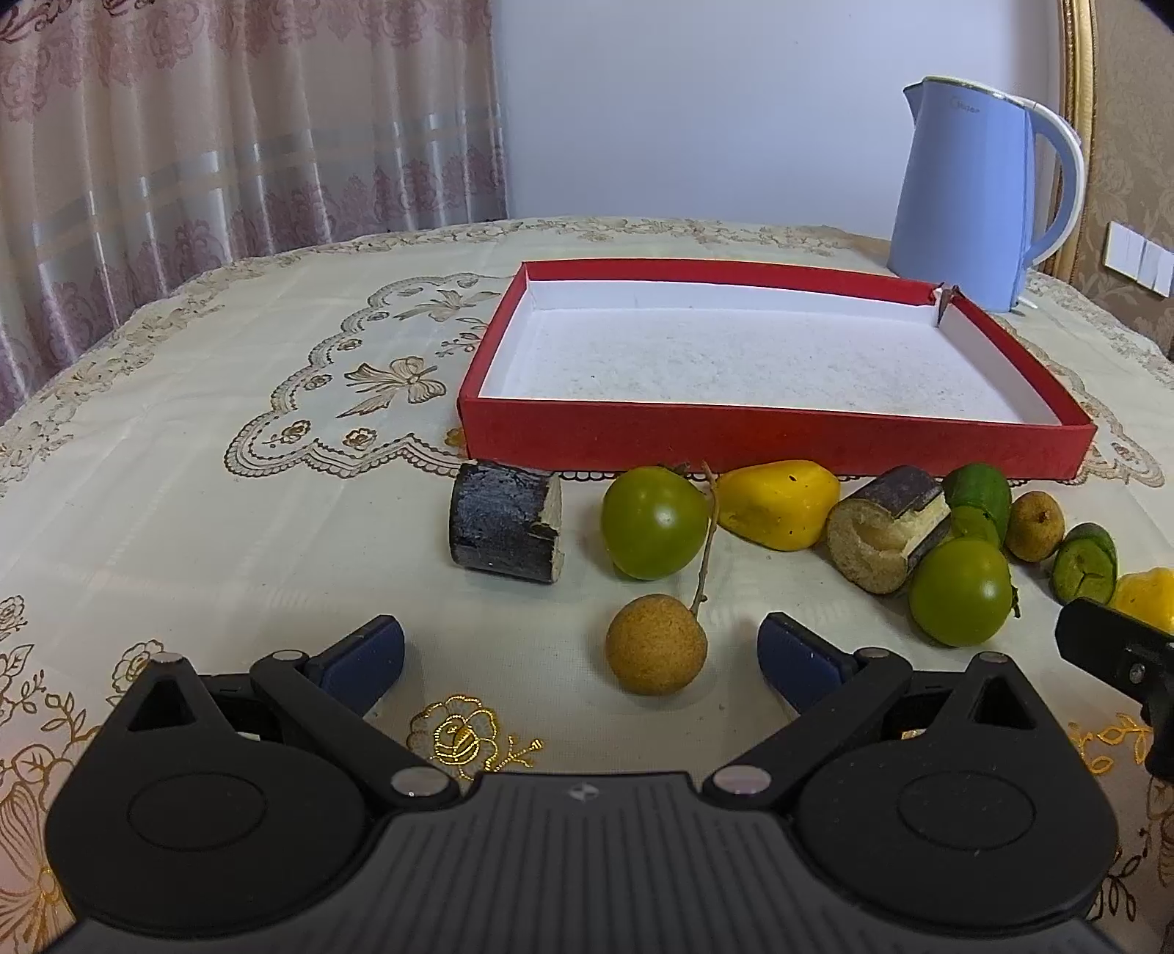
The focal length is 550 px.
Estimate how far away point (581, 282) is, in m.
0.35
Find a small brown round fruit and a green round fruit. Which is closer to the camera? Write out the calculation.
Small brown round fruit: pixel (658, 647), depth: about 13.3 cm
Green round fruit: pixel (654, 521), depth: about 16.4 cm
Depths: 13.3 < 16.4
Answer: small brown round fruit
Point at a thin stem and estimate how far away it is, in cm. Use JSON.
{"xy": [703, 574], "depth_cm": 17.3}
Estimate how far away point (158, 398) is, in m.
0.30
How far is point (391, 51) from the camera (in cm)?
84.6
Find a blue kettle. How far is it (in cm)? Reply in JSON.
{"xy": [963, 227], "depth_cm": 38.8}
